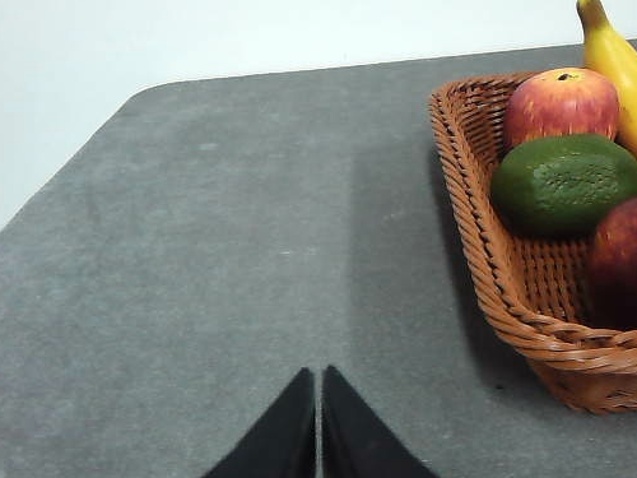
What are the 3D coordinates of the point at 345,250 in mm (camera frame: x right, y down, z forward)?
(17, 7, 367)

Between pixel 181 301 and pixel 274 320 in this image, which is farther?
pixel 181 301

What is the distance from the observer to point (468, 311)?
30.7 cm

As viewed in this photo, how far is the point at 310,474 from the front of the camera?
0.352 feet

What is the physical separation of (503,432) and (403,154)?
0.280 meters

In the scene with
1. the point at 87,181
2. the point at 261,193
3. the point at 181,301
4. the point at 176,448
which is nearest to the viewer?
the point at 176,448

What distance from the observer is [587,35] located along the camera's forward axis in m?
0.391

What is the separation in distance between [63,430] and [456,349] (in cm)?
19.0

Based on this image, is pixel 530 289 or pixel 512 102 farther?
pixel 512 102

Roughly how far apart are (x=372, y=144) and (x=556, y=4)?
1.080 ft

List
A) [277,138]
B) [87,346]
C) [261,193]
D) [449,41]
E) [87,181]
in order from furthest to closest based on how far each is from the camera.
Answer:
[449,41] → [277,138] → [87,181] → [261,193] → [87,346]

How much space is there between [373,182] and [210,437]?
0.802ft

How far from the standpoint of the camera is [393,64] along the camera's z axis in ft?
2.288

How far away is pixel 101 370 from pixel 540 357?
0.704ft

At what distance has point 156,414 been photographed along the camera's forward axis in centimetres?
27.0

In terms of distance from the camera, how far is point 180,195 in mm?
456

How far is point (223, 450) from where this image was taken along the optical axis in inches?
9.80

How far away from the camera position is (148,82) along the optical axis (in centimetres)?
72.2

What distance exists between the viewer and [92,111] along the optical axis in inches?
29.19

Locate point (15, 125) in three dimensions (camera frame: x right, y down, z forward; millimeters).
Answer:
(-391, -147, 754)

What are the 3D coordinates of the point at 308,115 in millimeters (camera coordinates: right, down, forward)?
(-10, -124, 581)

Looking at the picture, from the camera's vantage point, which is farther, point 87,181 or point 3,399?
point 87,181

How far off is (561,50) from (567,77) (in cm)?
34.6
